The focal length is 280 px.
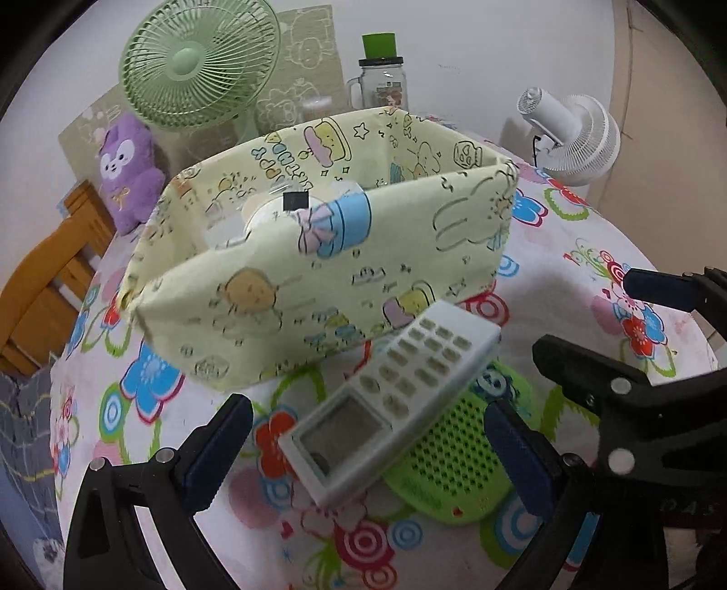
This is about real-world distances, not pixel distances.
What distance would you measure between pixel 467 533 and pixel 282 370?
13.7 centimetres

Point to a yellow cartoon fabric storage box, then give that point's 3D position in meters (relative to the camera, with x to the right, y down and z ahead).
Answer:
[326,263], at (-0.015, -0.021, 0.105)

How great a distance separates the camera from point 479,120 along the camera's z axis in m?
0.555

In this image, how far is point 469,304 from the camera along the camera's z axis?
0.180 meters

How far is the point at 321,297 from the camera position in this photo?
0.118 m

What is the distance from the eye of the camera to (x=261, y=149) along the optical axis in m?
0.180

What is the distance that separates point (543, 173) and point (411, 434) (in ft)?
1.232

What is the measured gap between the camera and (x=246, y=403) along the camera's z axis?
101 millimetres

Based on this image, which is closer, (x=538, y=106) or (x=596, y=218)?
(x=596, y=218)

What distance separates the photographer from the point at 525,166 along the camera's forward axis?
0.301m

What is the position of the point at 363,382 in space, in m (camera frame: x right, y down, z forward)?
(-0.001, 0.031, 0.132)

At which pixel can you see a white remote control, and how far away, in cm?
(390, 404), 12.1 cm

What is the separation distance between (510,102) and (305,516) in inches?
36.04

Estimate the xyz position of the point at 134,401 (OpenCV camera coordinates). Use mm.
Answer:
(-190, 70, 163)

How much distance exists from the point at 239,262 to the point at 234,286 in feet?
0.034

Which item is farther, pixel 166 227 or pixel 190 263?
pixel 166 227

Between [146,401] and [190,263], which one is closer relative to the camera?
[190,263]

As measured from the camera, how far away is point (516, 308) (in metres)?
0.172

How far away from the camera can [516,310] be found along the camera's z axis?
0.564 feet
